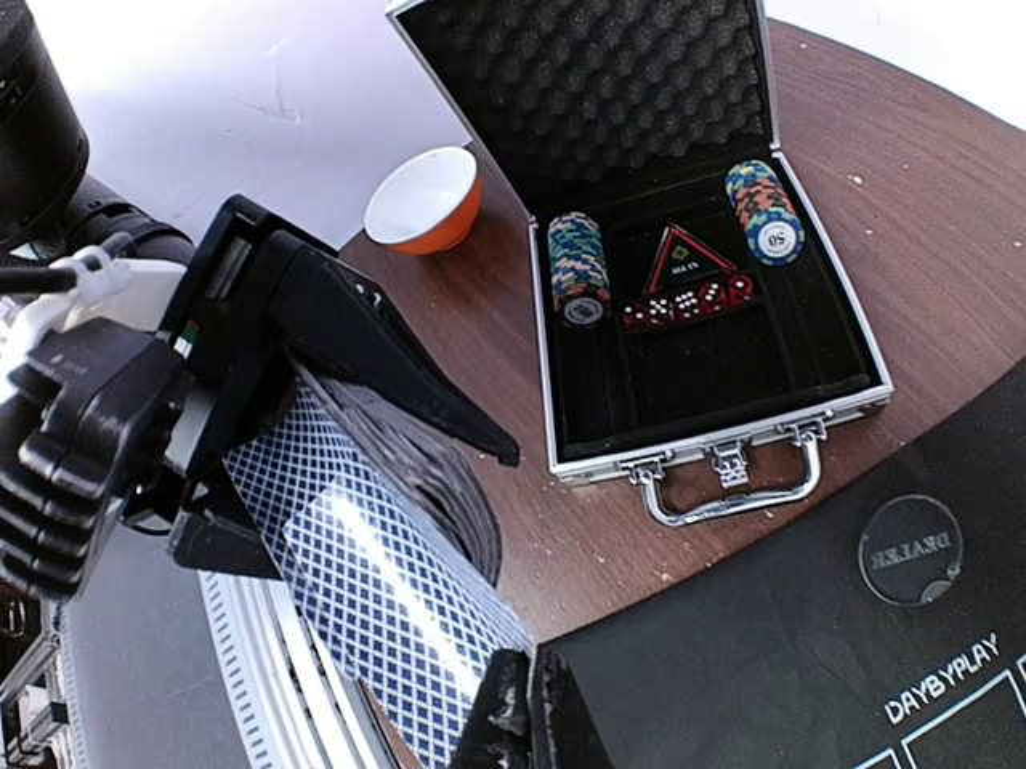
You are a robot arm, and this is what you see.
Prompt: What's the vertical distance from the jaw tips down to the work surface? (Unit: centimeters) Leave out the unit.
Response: 21.8

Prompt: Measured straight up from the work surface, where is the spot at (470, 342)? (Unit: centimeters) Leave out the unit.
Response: 0.0

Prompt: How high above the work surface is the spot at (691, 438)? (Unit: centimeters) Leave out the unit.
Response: 3.2

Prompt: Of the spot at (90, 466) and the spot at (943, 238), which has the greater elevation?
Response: spot at (90, 466)

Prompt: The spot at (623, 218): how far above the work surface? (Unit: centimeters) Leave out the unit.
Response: 2.3

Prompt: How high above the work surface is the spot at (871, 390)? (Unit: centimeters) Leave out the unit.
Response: 3.1

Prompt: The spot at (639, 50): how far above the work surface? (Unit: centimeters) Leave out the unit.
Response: 14.5

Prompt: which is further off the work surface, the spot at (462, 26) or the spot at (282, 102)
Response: spot at (462, 26)

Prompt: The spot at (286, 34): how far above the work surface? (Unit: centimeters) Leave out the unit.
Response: 21.0

